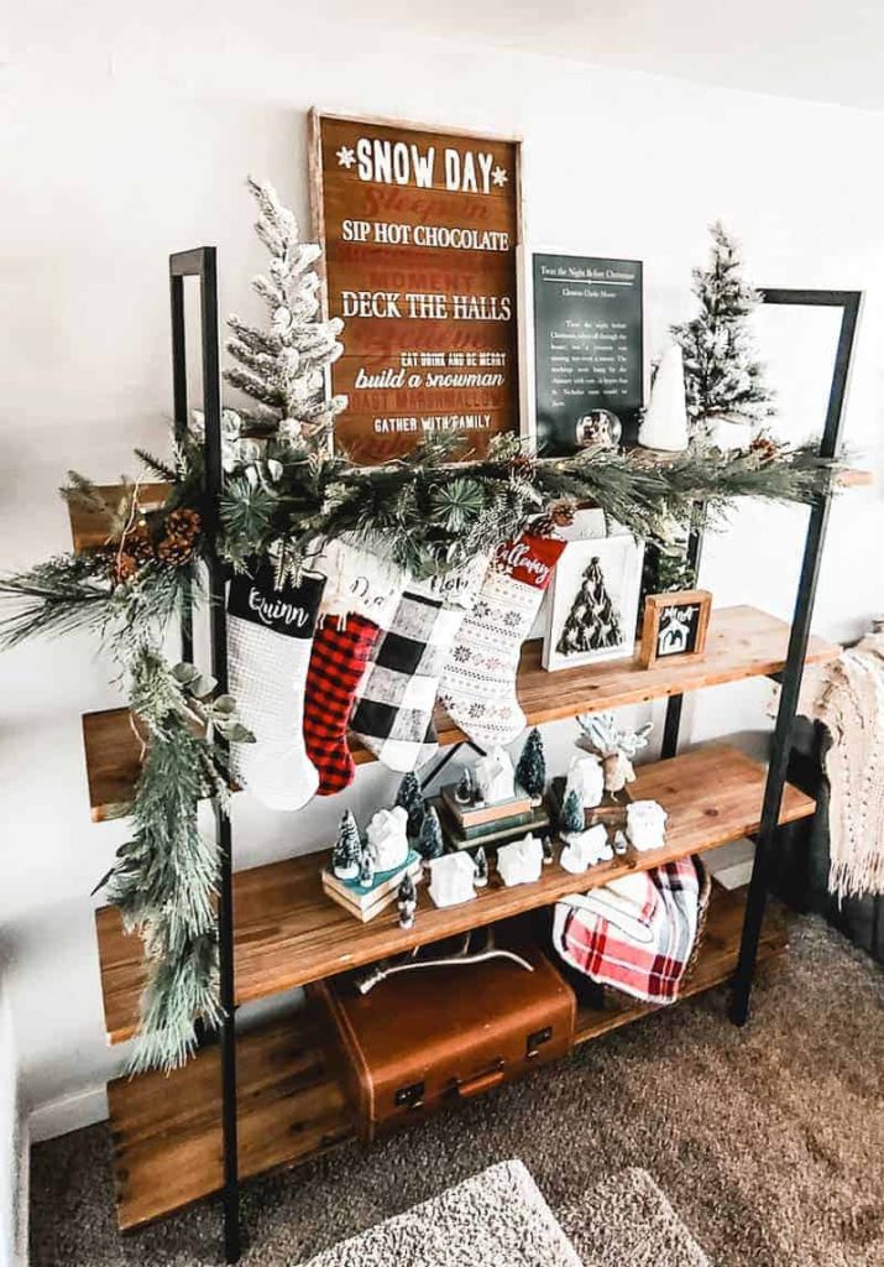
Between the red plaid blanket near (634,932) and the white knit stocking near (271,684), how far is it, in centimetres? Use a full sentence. The straight-line distance between the white knit stocking near (271,684) and the red plaid blanket near (634,932) is 121.8 centimetres.
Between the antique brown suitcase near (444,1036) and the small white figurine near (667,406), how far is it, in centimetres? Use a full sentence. The straight-line distance between the small white figurine near (667,406) and the antique brown suitcase near (444,1036) is 142.3 centimetres.
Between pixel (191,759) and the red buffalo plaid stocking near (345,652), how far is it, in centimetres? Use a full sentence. The straight-line distance between the red buffalo plaid stocking near (345,652) and pixel (191,759) is 37.5 centimetres.
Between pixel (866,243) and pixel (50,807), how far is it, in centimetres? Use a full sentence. The straight-line distance between pixel (50,807) and pixel (866,243) is 233.6 centimetres.
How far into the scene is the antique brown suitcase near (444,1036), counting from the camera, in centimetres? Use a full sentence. In camera coordinates, the antique brown suitcase near (444,1036) has a depth of 254.5 centimetres.
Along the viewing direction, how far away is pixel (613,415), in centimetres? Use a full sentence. From the viewpoint of this photo, pixel (613,415) is 241.3 centimetres away.
